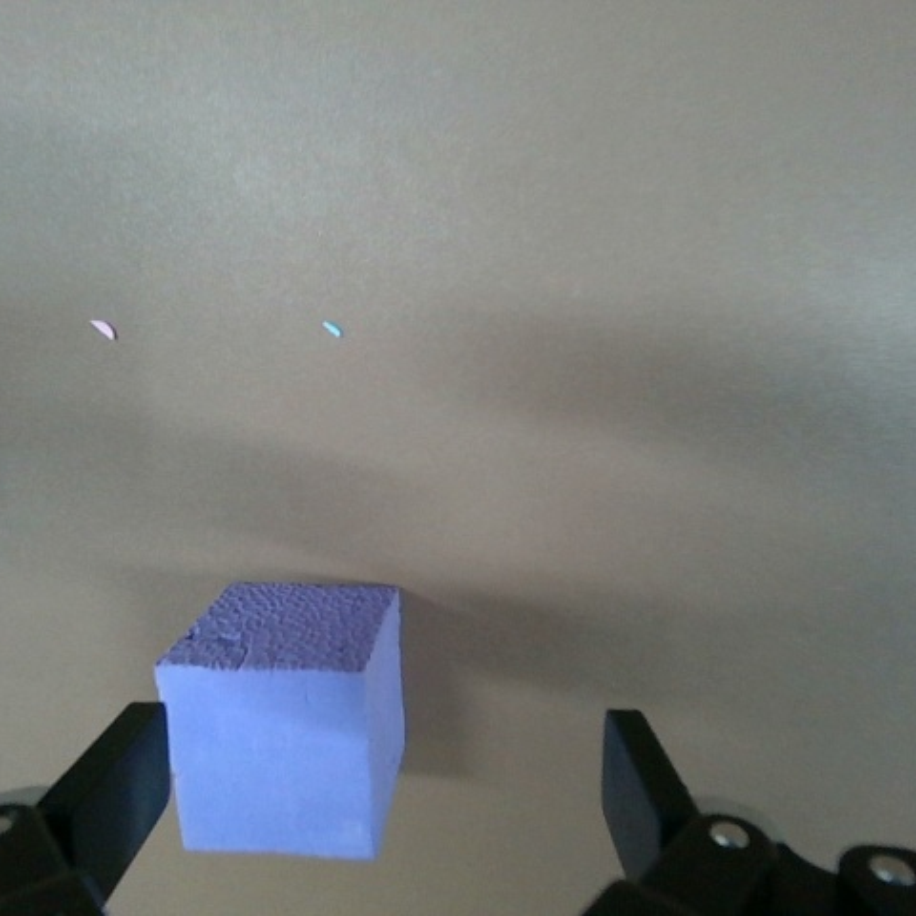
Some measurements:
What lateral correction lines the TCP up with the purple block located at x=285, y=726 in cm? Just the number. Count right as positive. -3.2
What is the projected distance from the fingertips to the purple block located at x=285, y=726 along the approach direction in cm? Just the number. 4.3
